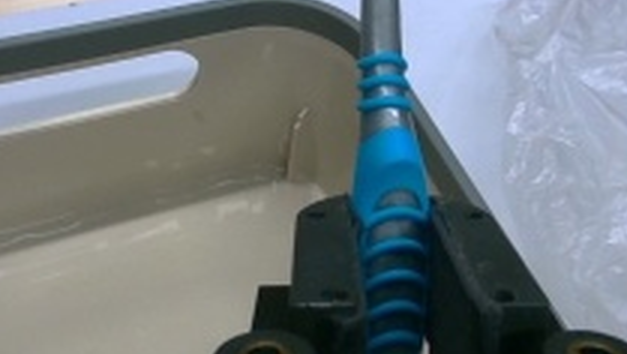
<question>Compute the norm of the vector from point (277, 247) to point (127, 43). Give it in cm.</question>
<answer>9.9 cm</answer>
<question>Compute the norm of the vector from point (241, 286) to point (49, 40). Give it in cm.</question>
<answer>11.2 cm</answer>
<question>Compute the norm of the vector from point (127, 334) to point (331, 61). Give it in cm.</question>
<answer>12.5 cm</answer>
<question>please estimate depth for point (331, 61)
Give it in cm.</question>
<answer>23.6 cm</answer>
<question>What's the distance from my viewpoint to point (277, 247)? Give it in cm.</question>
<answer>26.7 cm</answer>
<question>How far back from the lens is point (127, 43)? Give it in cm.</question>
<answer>21.9 cm</answer>
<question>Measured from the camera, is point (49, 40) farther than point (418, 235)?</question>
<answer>Yes</answer>
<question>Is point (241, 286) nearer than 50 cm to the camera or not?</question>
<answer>Yes</answer>
